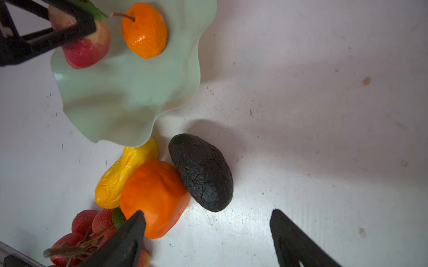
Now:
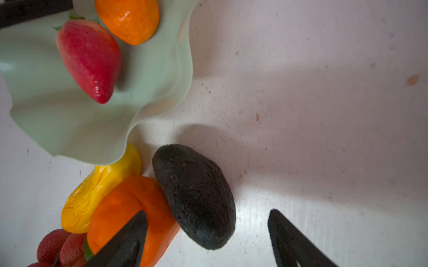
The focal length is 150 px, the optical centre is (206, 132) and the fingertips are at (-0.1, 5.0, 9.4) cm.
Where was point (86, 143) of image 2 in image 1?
[119, 132]
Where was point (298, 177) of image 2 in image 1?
[283, 159]
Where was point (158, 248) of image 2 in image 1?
[174, 209]
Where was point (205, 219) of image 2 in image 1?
[209, 185]
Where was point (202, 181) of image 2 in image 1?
[207, 158]
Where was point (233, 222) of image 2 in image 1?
[230, 190]
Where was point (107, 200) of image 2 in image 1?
[135, 174]
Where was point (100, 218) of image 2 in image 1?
[131, 186]
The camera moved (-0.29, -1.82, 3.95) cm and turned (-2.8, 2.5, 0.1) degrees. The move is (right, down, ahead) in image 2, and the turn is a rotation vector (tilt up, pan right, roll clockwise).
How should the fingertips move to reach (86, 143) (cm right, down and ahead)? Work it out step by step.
Match in image 1: (119, 132)
Lens distortion: small
Without the rotation = (119, 132) rotated by (2.8, -2.5, -0.1) degrees = (110, 125)
Shift in x = 110 - 86 = 24 px
Pixels from centre = 110 - 206 = -96 px
Depth = (focal length · move right - pixels from centre · move ahead) / shift = (150 · (-0.29) - (-96) · 3.95) / 24 = (-43.5 - (-379.2)) / 24 = 335.7 / 24 = 14.0 cm
Right of the camera = (x - centre x) · depth / focal length = (86 - 206) · 14.0 / 150 = -11.2 cm
Down from the camera = (y - centre y) · depth / focal length = (143 - 132) · 14.0 / 150 = 1.0 cm
Offset = (right, down, depth) - fingertips = (-11.2, 1.0, 14.0) - (-0.1, 5.0, 9.4) = (-11.1, -4.0, 4.6) cm
Would closing now pinch that exact spot? no
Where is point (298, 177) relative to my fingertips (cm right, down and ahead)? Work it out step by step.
Match in image 1: (283, 159)
Lens distortion: small
Without the rotation = (283, 159) rotated by (2.8, -2.5, -0.1) degrees = (274, 151)
Shift in y = 151 - 177 = -26 px
Pixels from centre = 151 - 132 = 19 px
Depth = (focal length · move down - pixels from centre · move ahead) / shift = (150 · (-1.82) - 19 · 3.95) / (-26) = (-273 - 75.05) / (-26) = -348.05 / (-26) = 13.4 cm
Right of the camera ≈ 8.2 cm
Down from the camera ≈ 3.8 cm
Offset = (right, down, depth) - fingertips = (8.2, 3.8, 13.4) - (-0.1, 5.0, 9.4) = (8.3, -1.2, 4.0) cm
Would closing now pinch that exact spot? no
